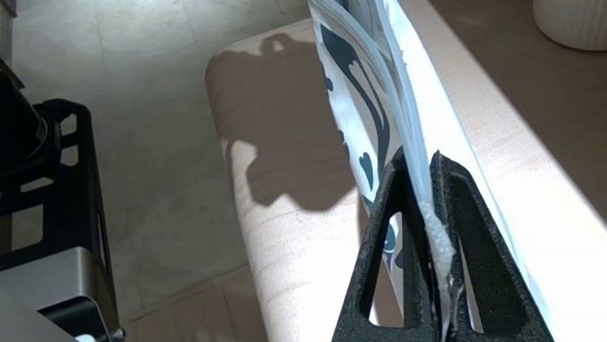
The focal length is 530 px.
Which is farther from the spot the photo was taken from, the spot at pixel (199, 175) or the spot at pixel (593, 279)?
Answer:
spot at pixel (199, 175)
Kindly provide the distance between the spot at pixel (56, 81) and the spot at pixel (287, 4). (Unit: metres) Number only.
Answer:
0.85
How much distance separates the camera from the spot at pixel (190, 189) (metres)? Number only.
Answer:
1.47
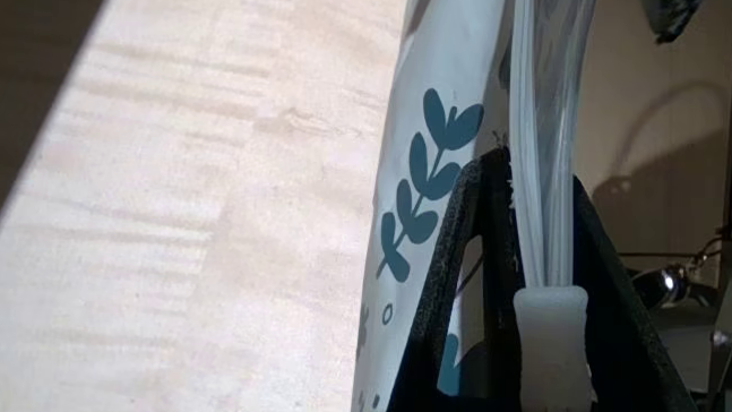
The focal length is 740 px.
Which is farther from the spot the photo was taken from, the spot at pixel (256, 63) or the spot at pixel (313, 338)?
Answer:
spot at pixel (256, 63)
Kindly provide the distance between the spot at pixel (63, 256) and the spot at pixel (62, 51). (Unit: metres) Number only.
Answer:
0.09
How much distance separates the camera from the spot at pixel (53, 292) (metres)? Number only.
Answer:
0.28
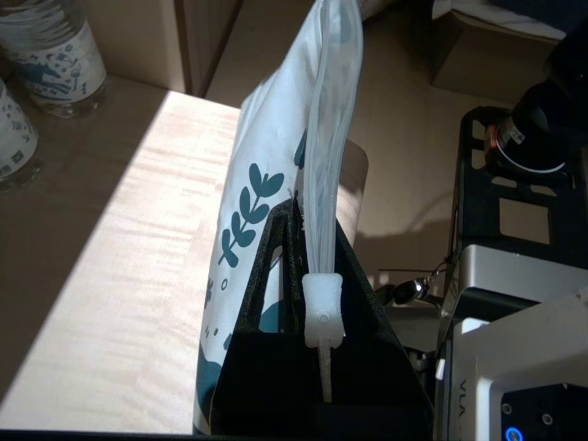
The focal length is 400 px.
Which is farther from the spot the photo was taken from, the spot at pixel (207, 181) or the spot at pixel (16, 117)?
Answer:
spot at pixel (207, 181)
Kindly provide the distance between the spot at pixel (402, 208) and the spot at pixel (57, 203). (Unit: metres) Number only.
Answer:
1.13
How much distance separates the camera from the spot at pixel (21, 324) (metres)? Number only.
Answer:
0.27
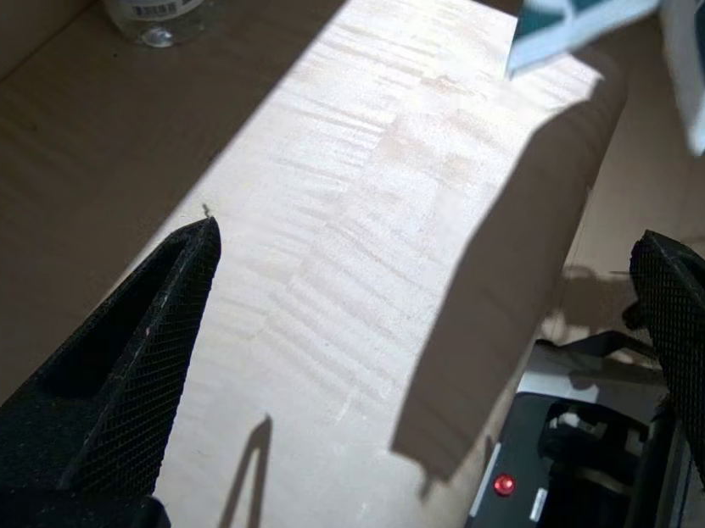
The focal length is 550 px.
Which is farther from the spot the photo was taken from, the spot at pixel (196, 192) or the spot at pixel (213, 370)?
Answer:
spot at pixel (196, 192)
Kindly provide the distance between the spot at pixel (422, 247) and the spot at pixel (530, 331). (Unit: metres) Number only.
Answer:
0.08
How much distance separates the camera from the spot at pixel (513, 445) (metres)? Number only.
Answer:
0.76
